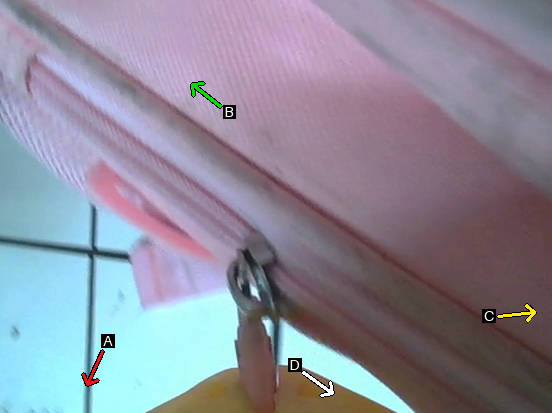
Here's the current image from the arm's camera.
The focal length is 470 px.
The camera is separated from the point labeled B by 97 mm.
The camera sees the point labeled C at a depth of 83 mm.
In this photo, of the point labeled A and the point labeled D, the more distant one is the point labeled A.
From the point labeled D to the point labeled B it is 65 mm.
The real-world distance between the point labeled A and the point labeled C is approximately 197 mm.
